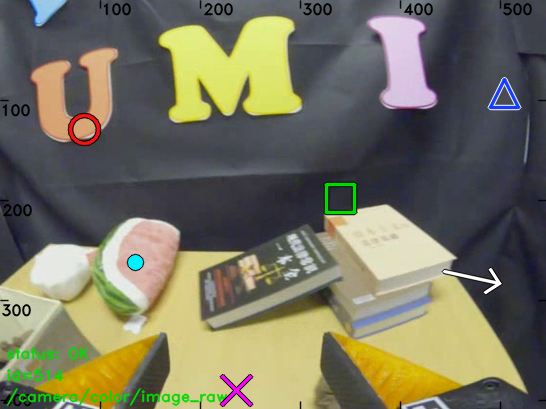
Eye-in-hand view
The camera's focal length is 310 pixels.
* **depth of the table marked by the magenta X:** 38.3 cm
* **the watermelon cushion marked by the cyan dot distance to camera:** 55.5 cm
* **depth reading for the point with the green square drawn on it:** 86.1 cm
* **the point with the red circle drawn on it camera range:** 79.2 cm
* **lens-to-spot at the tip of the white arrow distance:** 83.5 cm
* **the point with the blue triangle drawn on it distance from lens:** 70.9 cm
